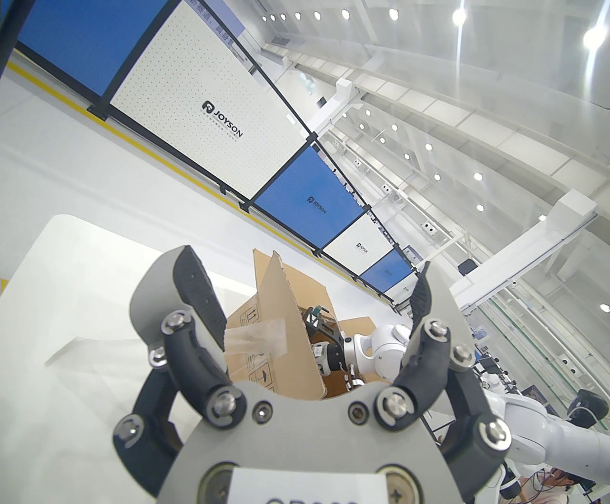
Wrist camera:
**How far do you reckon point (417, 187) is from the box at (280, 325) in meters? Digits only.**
7.82

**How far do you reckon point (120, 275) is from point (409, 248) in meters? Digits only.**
6.82

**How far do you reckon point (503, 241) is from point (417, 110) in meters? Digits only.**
4.27

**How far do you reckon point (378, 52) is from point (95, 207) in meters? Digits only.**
7.03

